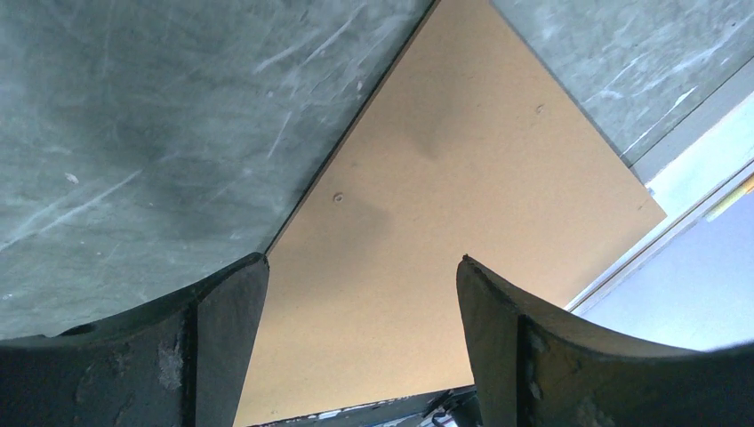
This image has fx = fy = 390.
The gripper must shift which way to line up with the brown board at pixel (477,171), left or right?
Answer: Going by the photo, right.
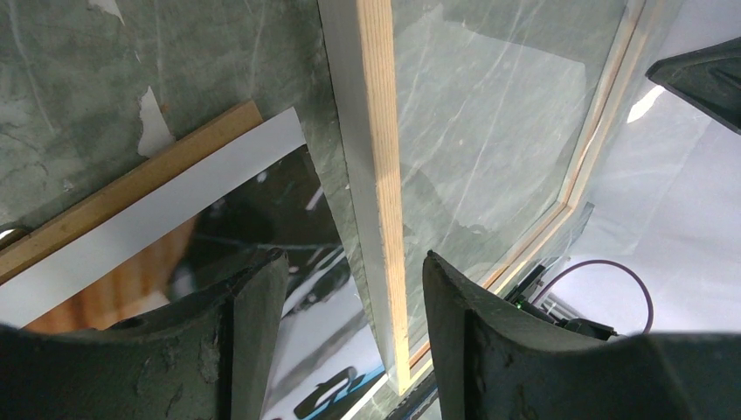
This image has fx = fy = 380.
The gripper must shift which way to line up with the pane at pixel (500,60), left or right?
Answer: Going by the photo, right.
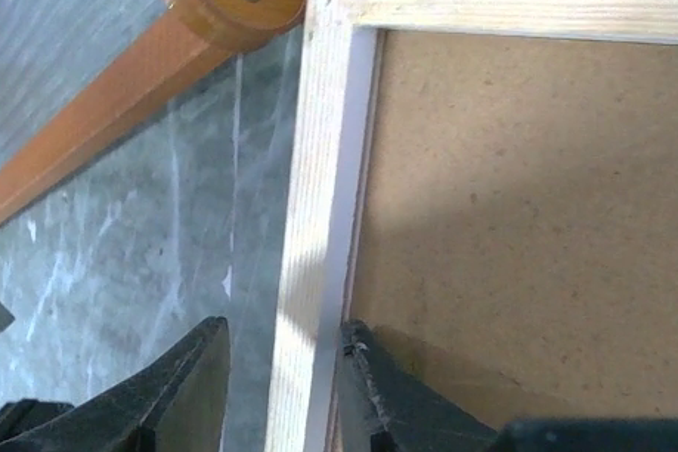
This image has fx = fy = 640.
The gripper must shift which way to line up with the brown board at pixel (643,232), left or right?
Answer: Going by the photo, right.
